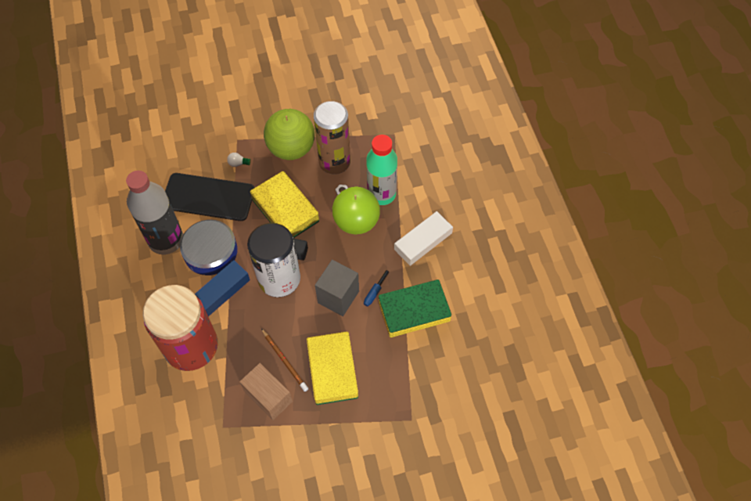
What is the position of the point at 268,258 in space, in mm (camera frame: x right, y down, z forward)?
(-150, 12, 1142)

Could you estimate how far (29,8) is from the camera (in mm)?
2657

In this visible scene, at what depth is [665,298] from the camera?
85.28 inches

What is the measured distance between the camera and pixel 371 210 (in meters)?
1.251

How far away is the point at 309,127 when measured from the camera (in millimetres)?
1321

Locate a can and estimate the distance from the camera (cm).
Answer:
[332,137], 125.5 cm

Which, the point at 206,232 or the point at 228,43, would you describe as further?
the point at 228,43

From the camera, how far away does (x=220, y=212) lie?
1309mm

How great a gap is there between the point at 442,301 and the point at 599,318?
0.790ft

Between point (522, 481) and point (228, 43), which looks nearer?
point (522, 481)

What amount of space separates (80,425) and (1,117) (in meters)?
1.023

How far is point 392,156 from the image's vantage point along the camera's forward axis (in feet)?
4.036

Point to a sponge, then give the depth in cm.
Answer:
(285, 204), 129.1 cm

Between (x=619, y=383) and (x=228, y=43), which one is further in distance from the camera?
(x=228, y=43)

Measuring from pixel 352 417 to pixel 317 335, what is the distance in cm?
13.7

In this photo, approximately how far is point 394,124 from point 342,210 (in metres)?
0.232

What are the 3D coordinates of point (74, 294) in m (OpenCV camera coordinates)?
(-0.806, 0.118, 2.177)

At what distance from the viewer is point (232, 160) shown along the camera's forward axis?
134.0cm

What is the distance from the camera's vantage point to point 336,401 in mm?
1167
